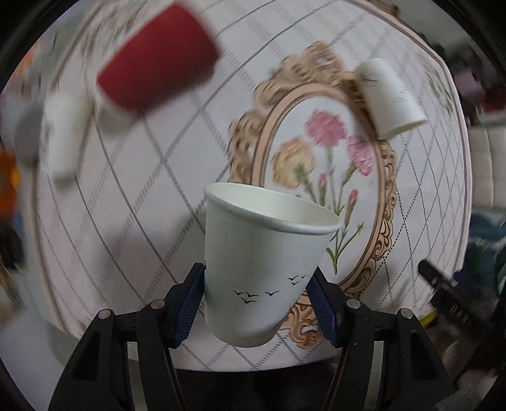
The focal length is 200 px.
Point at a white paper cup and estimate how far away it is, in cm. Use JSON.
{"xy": [268, 240], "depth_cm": 7.1}
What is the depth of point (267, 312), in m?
0.090
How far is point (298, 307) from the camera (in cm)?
20.6
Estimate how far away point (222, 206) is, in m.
0.076
